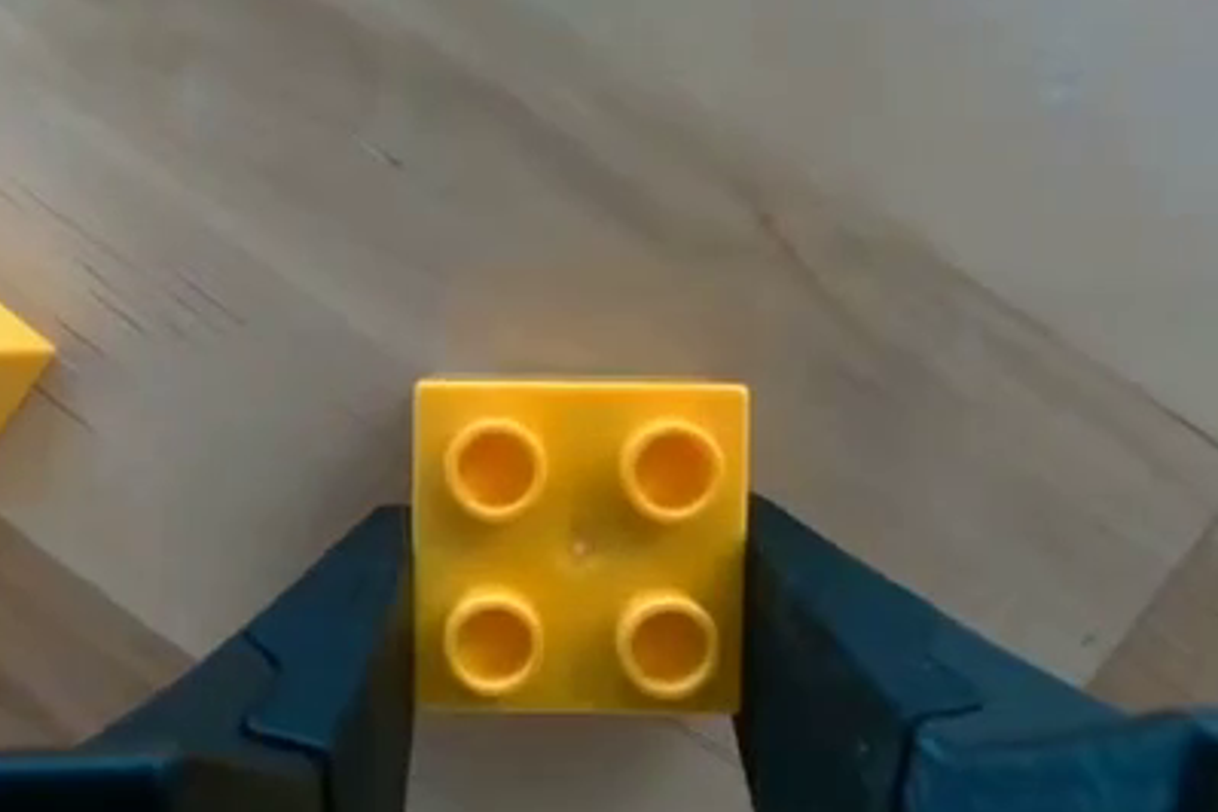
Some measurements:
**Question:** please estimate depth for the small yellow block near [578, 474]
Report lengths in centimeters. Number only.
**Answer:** 9.2

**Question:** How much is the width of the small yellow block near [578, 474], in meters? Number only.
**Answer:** 0.031

